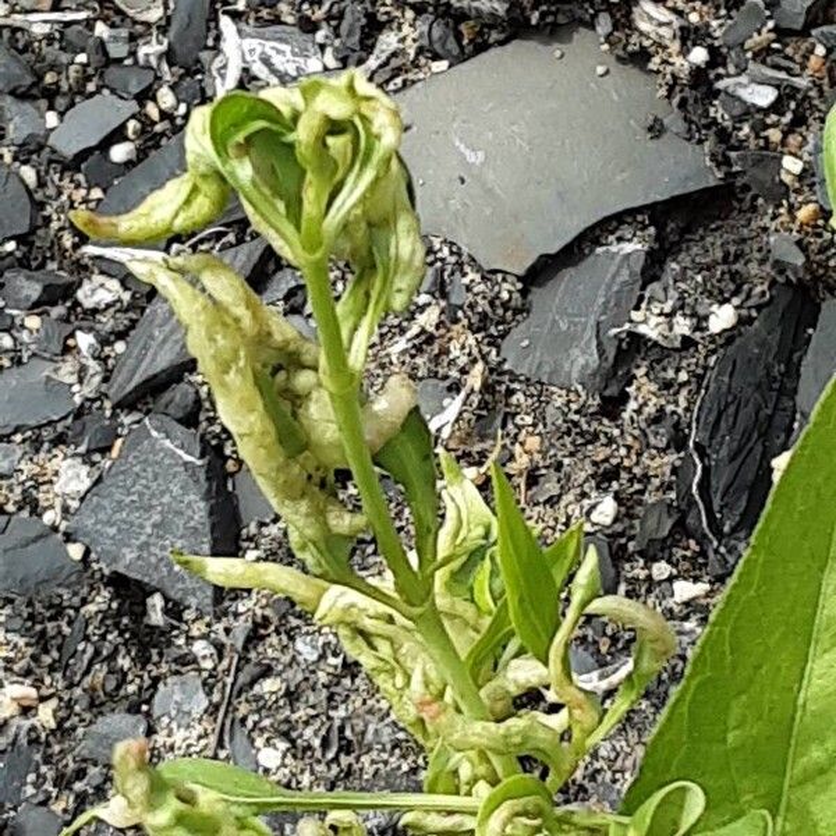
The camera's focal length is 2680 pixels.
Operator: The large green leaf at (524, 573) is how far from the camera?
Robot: 39.2 cm
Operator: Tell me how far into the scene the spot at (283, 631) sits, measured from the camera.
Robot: 53.7 cm
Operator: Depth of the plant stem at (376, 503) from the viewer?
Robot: 34.8 cm
